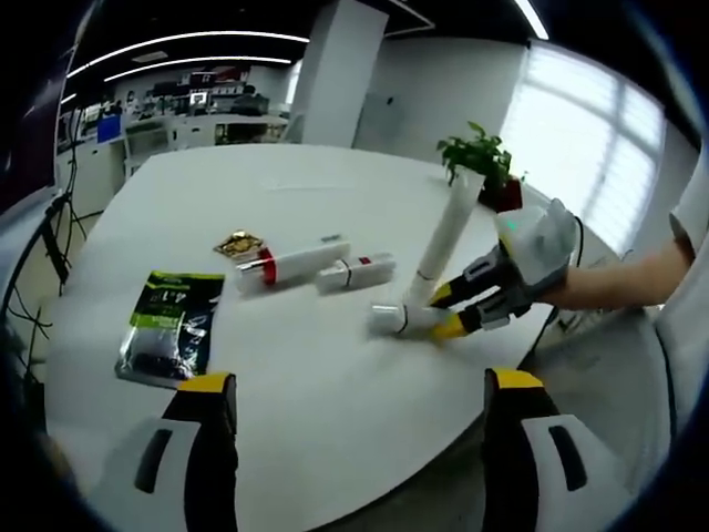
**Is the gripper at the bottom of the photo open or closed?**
The gripper is open, with a wide gap between its two fingers.

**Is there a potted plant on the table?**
Yes, a leafy green plant stands near the far edge of the table.

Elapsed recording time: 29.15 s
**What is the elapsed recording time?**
29.15 s

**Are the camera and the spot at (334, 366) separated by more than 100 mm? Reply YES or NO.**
YES

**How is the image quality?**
The image is somewhat soft, with strong wide-angle distortion and dark corners.

